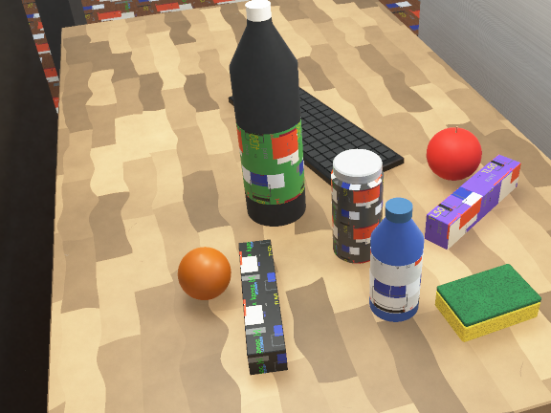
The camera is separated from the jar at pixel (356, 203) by 80 cm.
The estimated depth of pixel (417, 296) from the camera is 77 cm.
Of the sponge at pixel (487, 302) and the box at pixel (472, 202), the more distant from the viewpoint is the box.
